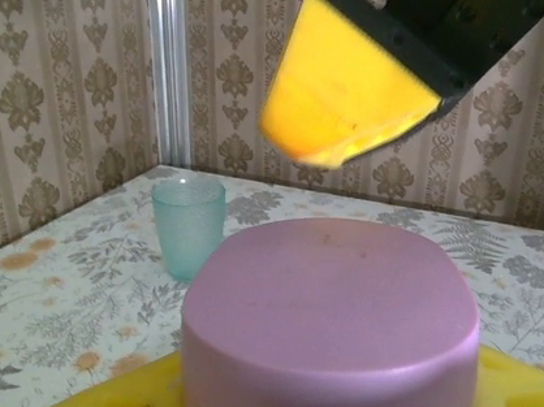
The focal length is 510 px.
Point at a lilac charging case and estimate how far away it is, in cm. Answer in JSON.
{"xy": [332, 328], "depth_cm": 5.8}
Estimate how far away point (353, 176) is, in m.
0.85
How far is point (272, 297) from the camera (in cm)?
6.4
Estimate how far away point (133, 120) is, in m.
0.83
